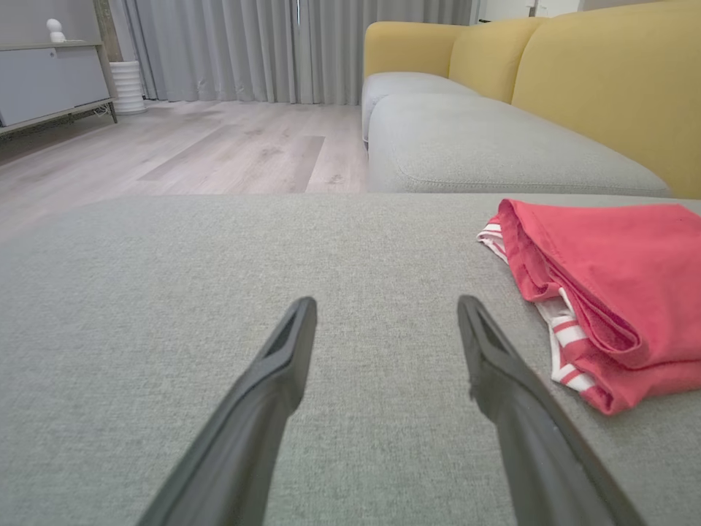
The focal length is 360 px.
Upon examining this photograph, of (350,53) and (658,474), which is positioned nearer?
(658,474)

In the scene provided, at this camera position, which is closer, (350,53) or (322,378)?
(322,378)

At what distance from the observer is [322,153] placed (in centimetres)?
197.8

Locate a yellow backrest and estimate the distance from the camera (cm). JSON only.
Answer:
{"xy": [683, 88], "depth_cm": 64.4}

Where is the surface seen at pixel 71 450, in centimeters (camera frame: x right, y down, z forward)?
(-12.6, 8.5, 16.4)

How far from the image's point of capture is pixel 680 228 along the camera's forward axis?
23.2 cm

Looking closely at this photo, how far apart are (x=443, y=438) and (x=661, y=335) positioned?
0.439ft

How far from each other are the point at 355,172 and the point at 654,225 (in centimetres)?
153.4

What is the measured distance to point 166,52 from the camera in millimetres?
3261

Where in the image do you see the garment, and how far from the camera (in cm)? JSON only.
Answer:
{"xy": [648, 291], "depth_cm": 19.1}

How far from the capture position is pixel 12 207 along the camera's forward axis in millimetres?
1354

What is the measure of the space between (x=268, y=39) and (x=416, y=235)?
3533 millimetres

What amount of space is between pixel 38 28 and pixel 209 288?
3028 mm

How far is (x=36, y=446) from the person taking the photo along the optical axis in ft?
0.546

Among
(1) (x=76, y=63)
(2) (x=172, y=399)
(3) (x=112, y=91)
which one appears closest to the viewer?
(2) (x=172, y=399)

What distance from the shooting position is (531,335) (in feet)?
0.690

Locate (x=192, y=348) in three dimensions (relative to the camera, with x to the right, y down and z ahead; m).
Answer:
(-0.091, 0.050, 0.213)

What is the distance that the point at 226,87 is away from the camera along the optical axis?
339.4 centimetres

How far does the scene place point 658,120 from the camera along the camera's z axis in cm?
70.1
